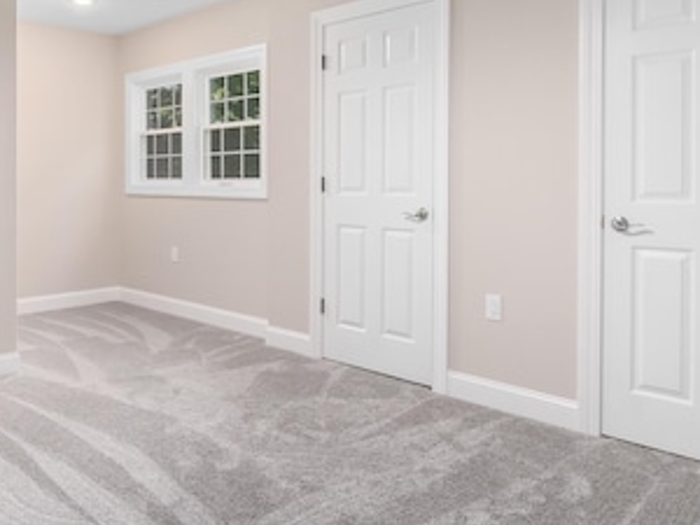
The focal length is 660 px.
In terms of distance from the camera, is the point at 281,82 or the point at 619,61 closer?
the point at 619,61

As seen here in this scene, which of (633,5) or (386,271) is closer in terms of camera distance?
(633,5)

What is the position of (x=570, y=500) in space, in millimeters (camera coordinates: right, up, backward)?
(755, -828, -2609)

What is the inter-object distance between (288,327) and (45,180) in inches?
106

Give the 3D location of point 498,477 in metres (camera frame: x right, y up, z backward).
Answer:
(0.54, -0.81, -2.76)

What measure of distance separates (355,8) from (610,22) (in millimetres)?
1458

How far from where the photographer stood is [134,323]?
5108mm

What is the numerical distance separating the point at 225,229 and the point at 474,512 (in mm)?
3159

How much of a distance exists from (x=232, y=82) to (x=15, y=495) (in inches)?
141

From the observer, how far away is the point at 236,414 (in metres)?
3.27

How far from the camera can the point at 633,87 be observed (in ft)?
9.88

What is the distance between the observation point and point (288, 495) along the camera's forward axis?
2.48 meters

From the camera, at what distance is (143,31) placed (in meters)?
5.58

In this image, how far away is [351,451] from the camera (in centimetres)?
292

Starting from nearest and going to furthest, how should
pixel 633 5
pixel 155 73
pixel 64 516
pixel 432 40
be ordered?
pixel 64 516 < pixel 633 5 < pixel 432 40 < pixel 155 73

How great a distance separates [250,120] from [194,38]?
0.94 m

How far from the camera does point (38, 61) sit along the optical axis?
522 centimetres

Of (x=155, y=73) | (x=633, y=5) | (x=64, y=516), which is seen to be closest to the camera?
(x=64, y=516)

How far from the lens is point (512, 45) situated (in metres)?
3.33

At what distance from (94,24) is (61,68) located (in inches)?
19.5

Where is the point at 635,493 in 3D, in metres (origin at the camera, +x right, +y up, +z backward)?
(1.01, -0.82, -2.71)

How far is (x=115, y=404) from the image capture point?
10.8 ft

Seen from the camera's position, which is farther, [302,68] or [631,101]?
[302,68]
